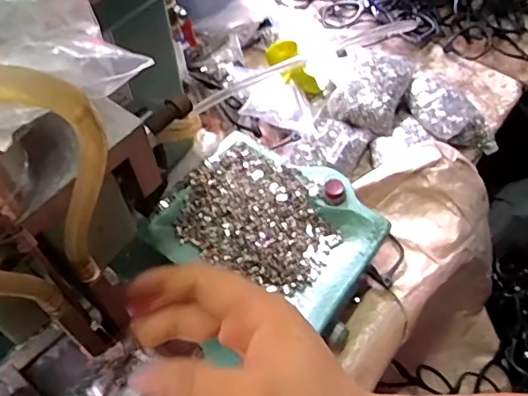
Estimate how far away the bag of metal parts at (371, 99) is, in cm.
63.4
